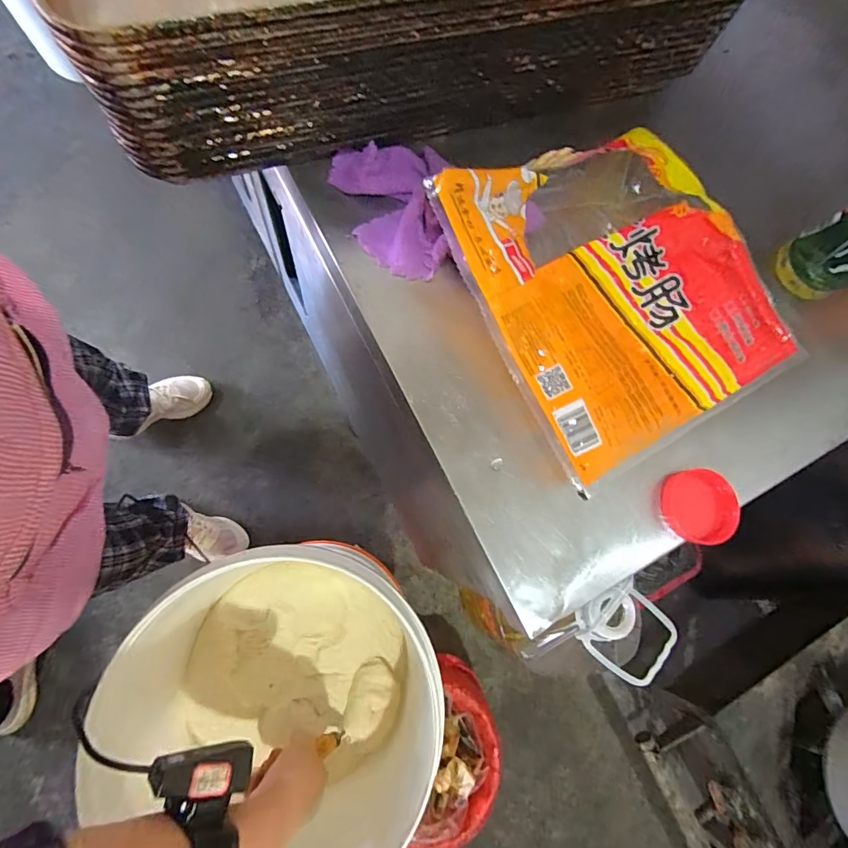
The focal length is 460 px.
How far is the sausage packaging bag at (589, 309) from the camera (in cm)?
41.4
